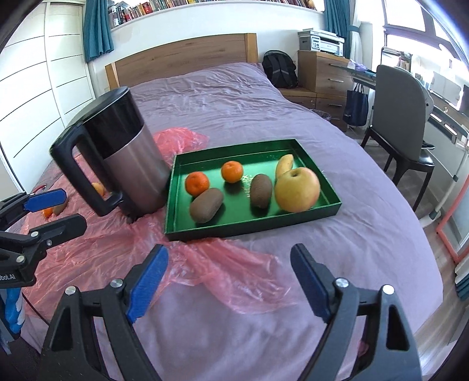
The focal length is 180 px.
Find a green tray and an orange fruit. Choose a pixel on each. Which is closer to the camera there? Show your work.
Green tray: at (264, 219), depth ≈ 25.9 cm
Orange fruit: at (232, 170), depth ≈ 34.4 cm
Depths: 25.9 < 34.4
Answer: green tray
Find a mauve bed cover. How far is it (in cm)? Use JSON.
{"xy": [375, 243], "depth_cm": 21.0}
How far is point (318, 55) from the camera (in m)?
1.07
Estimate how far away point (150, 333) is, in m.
0.17
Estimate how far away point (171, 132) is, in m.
0.43
